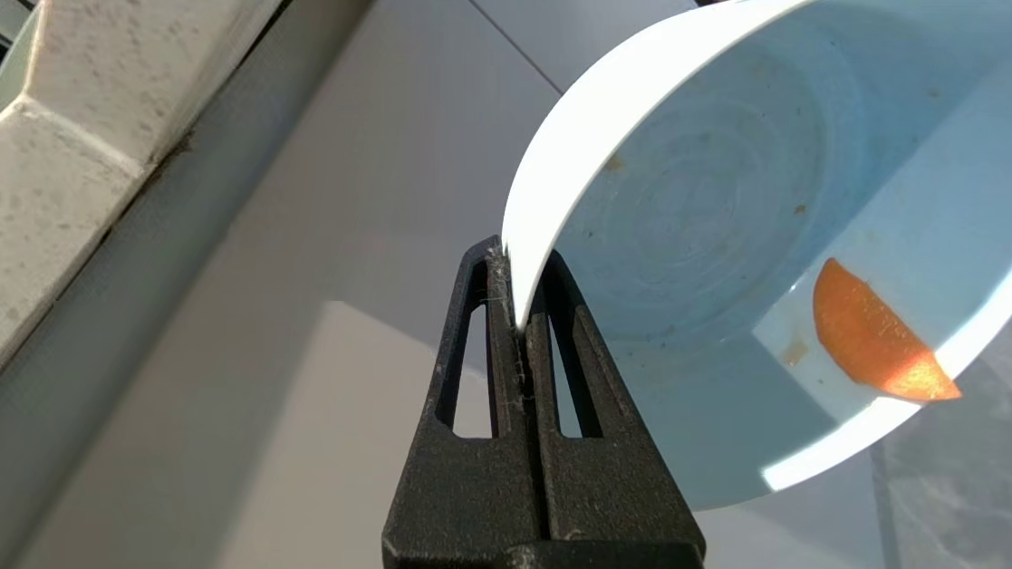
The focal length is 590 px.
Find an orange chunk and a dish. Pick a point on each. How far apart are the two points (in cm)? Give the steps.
Orange chunk: at (871, 337), depth ≈ 16.0 cm
Dish: at (722, 207), depth ≈ 16.8 cm
Difference across the image ≈ 5.2 cm
Depth difference = 16.8 − 16.0 = 0.8 cm
Distance = √(difference across the image² + depth difference²) = √(5.2² + 0.8²) = 5.3 cm
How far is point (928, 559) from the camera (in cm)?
61.2
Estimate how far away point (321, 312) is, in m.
0.241
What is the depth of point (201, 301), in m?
0.214
